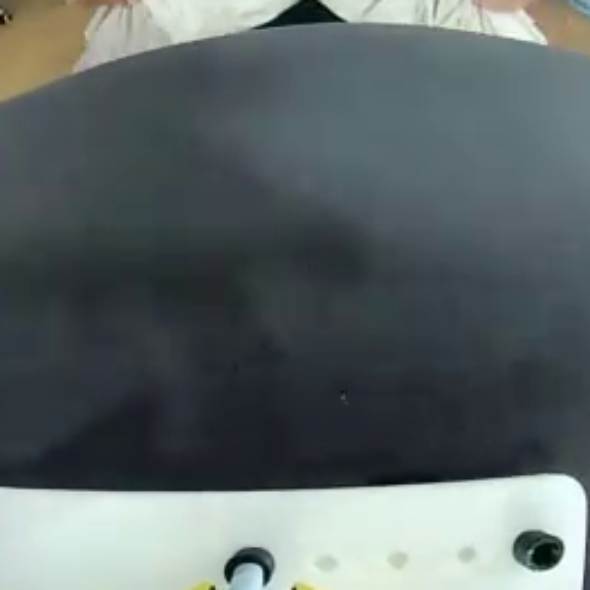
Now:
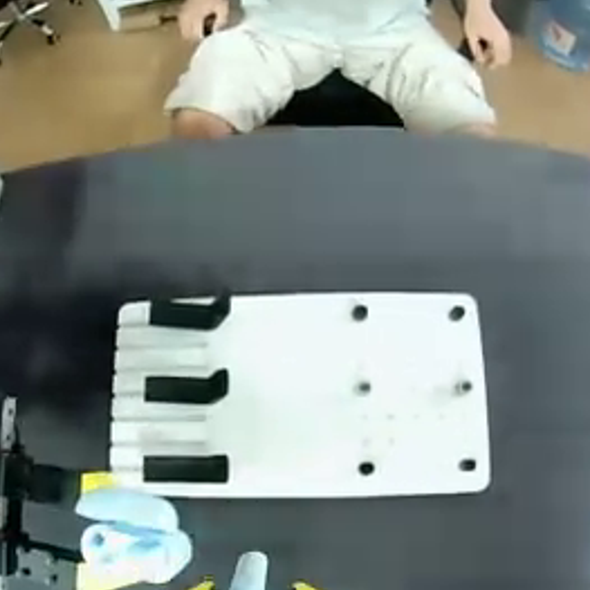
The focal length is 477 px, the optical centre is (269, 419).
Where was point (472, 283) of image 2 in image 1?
[578, 430]
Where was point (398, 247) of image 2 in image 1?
[379, 329]
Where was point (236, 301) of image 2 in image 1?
out of view
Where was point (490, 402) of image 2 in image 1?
out of view
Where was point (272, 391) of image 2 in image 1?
out of view
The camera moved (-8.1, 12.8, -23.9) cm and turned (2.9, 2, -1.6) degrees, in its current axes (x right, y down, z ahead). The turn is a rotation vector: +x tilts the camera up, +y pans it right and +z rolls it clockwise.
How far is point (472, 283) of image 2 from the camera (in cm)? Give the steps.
In image 1: (578, 430)
Lens distortion: too large to triangulate
Depth: about 36.6 cm
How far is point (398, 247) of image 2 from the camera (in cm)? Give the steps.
In image 1: (379, 329)
Lens distortion: too large to triangulate
Depth: about 37.6 cm
